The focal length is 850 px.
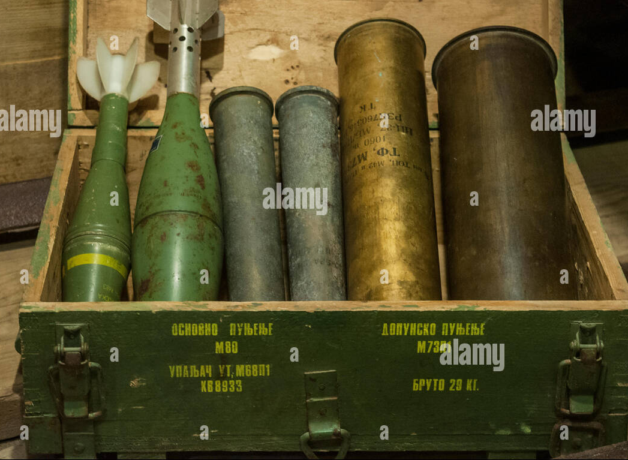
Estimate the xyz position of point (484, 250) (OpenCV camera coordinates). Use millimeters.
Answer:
(360, 44, 1809)

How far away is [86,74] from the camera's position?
213 cm

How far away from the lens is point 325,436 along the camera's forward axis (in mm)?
1598

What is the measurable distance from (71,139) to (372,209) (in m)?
0.77

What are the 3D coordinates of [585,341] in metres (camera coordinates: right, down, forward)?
(0.49, 0.20, 1.56)

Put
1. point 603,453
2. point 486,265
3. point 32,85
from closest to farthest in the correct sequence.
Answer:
1. point 603,453
2. point 486,265
3. point 32,85

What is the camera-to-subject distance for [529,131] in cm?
189

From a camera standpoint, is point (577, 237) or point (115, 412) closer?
point (115, 412)

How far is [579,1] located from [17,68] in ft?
6.28

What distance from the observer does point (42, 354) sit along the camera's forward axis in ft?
5.05

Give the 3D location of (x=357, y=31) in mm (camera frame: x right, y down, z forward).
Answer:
(106, -482, 2068)

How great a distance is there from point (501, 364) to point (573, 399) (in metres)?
0.15

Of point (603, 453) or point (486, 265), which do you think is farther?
point (486, 265)

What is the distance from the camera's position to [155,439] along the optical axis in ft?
5.24

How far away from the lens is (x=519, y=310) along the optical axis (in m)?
1.54

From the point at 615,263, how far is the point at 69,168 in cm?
121

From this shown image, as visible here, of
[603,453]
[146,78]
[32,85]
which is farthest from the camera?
[32,85]

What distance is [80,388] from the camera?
5.06ft

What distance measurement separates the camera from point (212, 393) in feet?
5.17

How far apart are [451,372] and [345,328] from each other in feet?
0.72

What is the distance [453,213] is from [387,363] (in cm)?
48

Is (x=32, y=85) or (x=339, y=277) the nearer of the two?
(x=339, y=277)

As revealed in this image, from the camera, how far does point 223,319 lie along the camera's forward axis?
1.52 meters
